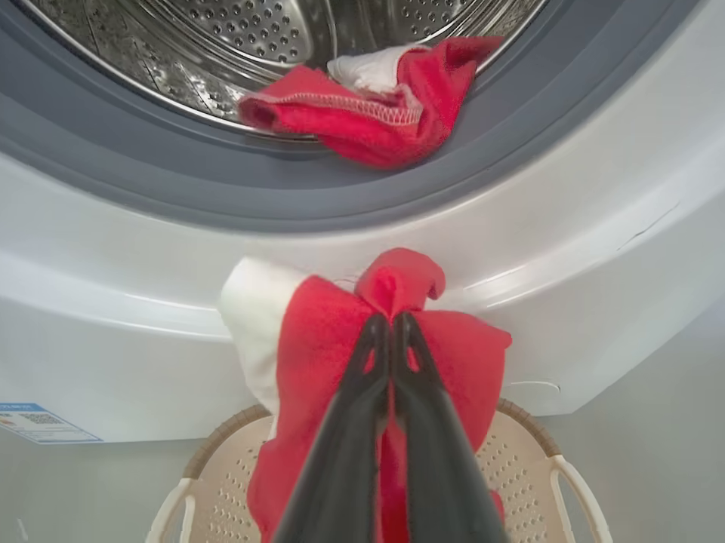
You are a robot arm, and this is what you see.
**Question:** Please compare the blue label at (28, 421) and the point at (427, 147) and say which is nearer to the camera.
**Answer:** Out of the blue label at (28, 421) and the point at (427, 147), closest to the camera is the point at (427, 147).

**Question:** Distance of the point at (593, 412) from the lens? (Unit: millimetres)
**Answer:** Looking through the camera, the point at (593, 412) is about 424 millimeters away.

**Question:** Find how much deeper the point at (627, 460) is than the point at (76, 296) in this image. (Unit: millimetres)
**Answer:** The depth of the point at (627, 460) exceeds that of the point at (76, 296) by 167 millimeters.

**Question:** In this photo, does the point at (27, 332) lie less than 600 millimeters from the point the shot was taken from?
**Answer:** yes

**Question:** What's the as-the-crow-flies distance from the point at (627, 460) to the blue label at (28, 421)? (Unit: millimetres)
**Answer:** The real-world distance between the point at (627, 460) and the blue label at (28, 421) is approximately 645 millimeters.

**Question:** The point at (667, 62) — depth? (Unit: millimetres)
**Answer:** The distance between the lens and the point at (667, 62) is 142 millimeters.

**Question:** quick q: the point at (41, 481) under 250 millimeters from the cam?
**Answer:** no

